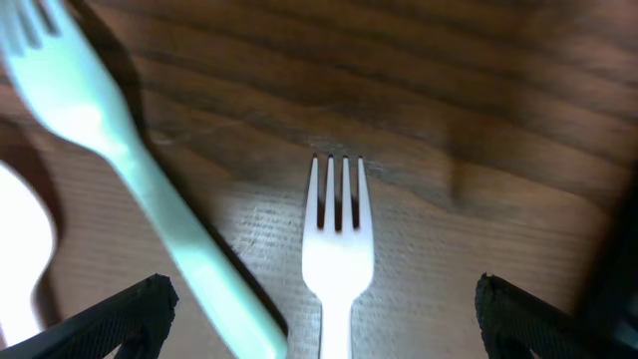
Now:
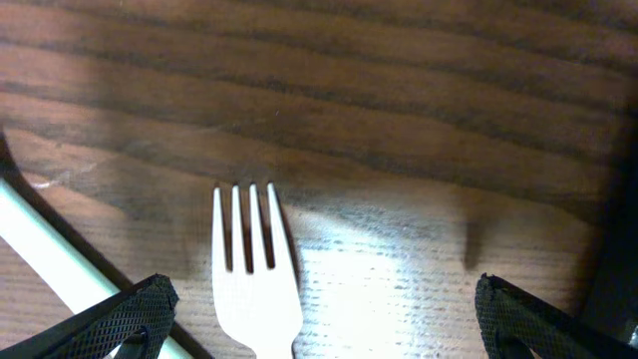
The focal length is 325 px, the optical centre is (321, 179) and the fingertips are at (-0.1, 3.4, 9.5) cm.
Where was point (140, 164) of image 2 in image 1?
[254, 131]
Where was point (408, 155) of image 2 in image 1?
[474, 145]
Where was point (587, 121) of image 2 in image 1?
[620, 131]
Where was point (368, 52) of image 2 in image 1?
[459, 59]
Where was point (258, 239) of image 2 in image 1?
[346, 206]
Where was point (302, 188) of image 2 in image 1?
[385, 165]
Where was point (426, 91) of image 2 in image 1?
[499, 94]
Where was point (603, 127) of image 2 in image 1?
[630, 137]
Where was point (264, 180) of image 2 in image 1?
[355, 155]
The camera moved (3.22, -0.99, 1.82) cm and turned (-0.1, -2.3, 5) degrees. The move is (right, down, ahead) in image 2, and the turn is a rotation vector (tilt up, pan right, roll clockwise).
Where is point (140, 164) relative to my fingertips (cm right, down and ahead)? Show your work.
Match in image 1: (254, 131)
Lens distortion: small
With the camera's turn undone = (254, 131) rotated by (0.1, 2.3, -5) degrees = (264, 136)
Parallax in x = 264 - 140 = 124 px
Pixels from centre = 264 - 321 = -57 px
Depth = (focal length · move right - pixels from centre · move ahead) / parallax = (325 · 3.22 - (-57) · 1.82) / 124 = (1046.5 - (-103.74)) / 124 = 1150.24 / 124 = 9.3 cm
Right of the camera = (x - centre x) · depth / focal length = (140 - 321) · 9.3 / 325 = -5.2 cm
Down from the camera = (y - centre y) · depth / focal length = (164 - 179) · 9.3 / 325 = -0.4 cm
Offset = (right, down, depth) - fingertips = (-5.2, -0.4, 9.3) - (-0.1, 3.4, 9.5) = (-5.1, -3.8, -0.2) cm
Between the fingers? no
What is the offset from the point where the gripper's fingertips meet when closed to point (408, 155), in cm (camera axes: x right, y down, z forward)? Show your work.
Match in image 1: (474, 145)
Lens distortion: small
With the camera's turn undone = (474, 145) rotated by (0.1, 2.3, -5) degrees = (487, 130)
Parallax in x = 487 - 408 = 79 px
Pixels from centre = 487 - 321 = 166 px
Depth = (focal length · move right - pixels from centre · move ahead) / parallax = (325 · 3.22 - 166 · 1.82) / 79 = (1046.5 - 302.12) / 79 = 744.38 / 79 = 9.4 cm
Right of the camera = (x - centre x) · depth / focal length = (408 - 321) · 9.4 / 325 = 2.5 cm
Down from the camera = (y - centre y) · depth / focal length = (155 - 179) · 9.4 / 325 = -0.7 cm
Offset = (right, down, depth) - fingertips = (2.5, -0.7, 9.4) - (-0.1, 3.4, 9.5) = (2.6, -4.1, -0.1) cm
Between the fingers? no
